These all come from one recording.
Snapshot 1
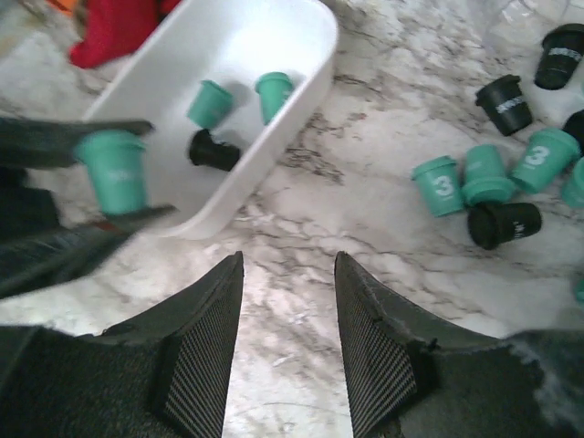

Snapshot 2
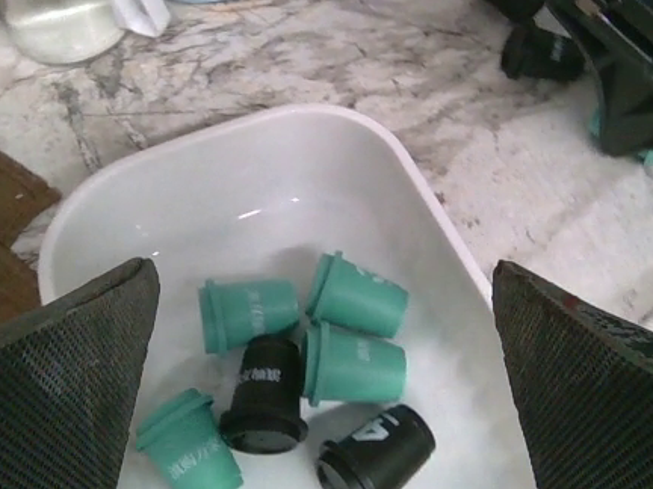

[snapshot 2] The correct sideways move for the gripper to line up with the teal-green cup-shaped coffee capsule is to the left.
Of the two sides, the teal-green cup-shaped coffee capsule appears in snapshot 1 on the right.
